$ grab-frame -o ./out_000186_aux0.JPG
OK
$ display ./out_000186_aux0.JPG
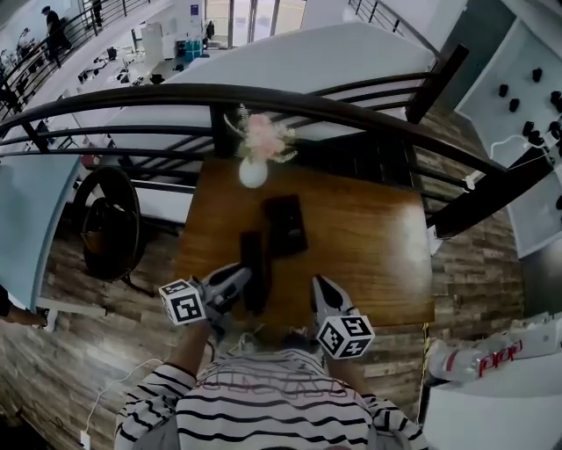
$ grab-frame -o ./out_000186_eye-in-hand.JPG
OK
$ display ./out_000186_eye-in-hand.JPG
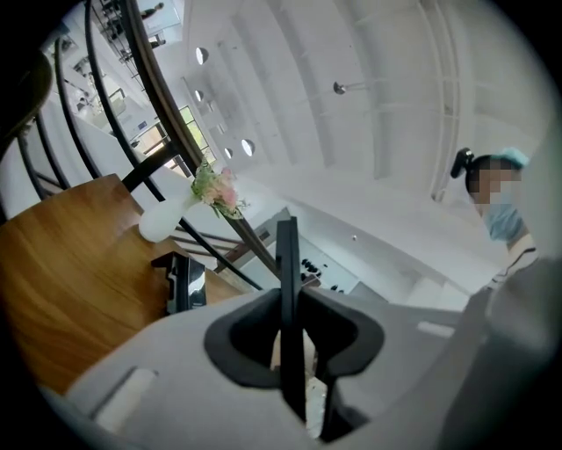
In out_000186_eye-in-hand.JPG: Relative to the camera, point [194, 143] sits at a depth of 0.454 m.
